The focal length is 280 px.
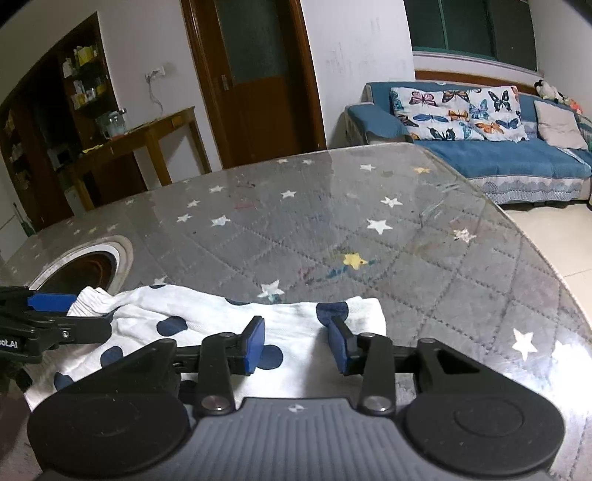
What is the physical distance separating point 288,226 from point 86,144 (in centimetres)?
302.8

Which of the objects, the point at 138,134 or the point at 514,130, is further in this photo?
the point at 514,130

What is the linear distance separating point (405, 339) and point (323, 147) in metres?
2.124

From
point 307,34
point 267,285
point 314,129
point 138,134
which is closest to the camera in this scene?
point 267,285

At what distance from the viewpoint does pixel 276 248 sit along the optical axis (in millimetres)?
284

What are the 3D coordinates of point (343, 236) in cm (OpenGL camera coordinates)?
(4.9, 2.4, -28.1)

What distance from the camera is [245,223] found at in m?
0.336

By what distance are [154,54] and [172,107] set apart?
519mm

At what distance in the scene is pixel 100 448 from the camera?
3.3cm

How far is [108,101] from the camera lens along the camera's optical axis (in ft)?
6.054

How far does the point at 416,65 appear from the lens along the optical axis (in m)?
1.907

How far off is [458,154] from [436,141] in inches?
8.98

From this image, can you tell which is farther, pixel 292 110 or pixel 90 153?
pixel 292 110

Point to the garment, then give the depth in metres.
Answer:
(207,318), 0.154 metres

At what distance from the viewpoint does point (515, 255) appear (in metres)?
0.210

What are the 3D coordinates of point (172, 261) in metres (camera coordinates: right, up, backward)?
(-0.146, -0.002, -0.302)

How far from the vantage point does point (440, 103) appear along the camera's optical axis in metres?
1.573

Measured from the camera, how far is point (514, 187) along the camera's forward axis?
4.018 ft

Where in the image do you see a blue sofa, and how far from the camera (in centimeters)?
[500,148], 134.6 centimeters
